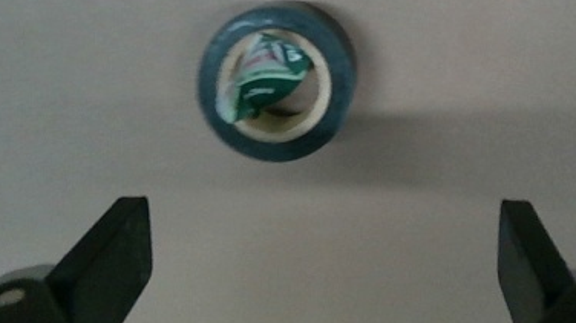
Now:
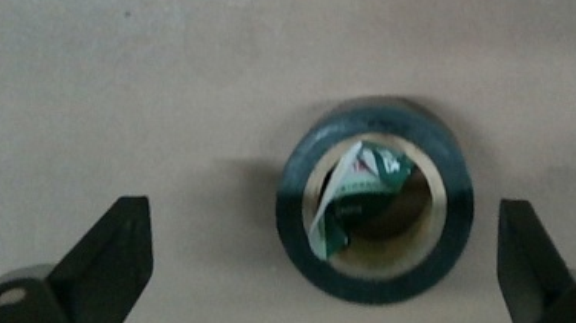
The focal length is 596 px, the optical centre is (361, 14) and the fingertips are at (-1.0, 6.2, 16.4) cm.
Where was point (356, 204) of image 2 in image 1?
[268, 87]
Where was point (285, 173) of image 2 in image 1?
[206, 56]
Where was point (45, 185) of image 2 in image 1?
[18, 59]
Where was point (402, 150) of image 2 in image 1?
[297, 43]
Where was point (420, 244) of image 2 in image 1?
[309, 117]
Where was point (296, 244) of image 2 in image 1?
[209, 110]
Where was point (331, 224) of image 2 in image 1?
[243, 99]
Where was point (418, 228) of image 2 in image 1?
[312, 106]
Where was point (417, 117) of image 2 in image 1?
[313, 18]
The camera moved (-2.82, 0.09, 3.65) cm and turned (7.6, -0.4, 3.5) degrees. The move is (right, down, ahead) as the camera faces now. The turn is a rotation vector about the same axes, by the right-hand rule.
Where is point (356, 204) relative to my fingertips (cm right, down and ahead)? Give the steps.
Same point in image 1: (268, 87)
Lens distortion: small
Without the rotation = (268, 87) rotated by (-7.6, 0.4, -3.5) degrees = (277, 175)
Parallax in x = 277 - 356 = -79 px
Pixels from centre = 277 - 361 = -84 px
Depth = (focal length * move right - pixels from centre * move ahead) / parallax = (596 * (-2.82) - (-84) * 3.65) / (-79) = (-1680.72 - (-306.6)) / (-79) = -1374.12 / (-79) = 17.4 cm
Right of the camera = (x - centre x) * depth / focal length = (356 - 361) * 17.4 / 596 = -0.1 cm
Down from the camera = (y - centre y) * depth / focal length = (204 - 14) * 17.4 / 596 = 5.5 cm
From the fingertips = (right, down, depth) - fingertips = (-0.1, 5.5, 17.4) - (-1.0, 6.2, 16.4) = (0.9, -0.7, 1.0) cm
Would the fingertips close on that exact spot? maybe
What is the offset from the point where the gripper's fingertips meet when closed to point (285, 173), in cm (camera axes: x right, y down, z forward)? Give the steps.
Same point in image 1: (206, 56)
Lens distortion: small
Without the rotation = (206, 56) rotated by (-7.6, 0.4, -3.5) degrees = (213, 146)
Parallax in x = 213 - 285 = -72 px
Pixels from centre = 213 - 361 = -148 px
Depth = (focal length * move right - pixels from centre * move ahead) / parallax = (596 * (-2.82) - (-148) * 3.65) / (-72) = (-1680.72 - (-540.2)) / (-72) = -1140.52 / (-72) = 15.8 cm
Right of the camera = (x - centre x) * depth / focal length = (285 - 361) * 15.8 / 596 = -2.0 cm
Down from the camera = (y - centre y) * depth / focal length = (173 - 14) * 15.8 / 596 = 4.2 cm
From the fingertips = (right, down, depth) - fingertips = (-2.0, 4.2, 15.8) - (-1.0, 6.2, 16.4) = (-1.0, -2.0, -0.6) cm
Would the fingertips close on that exact spot? no
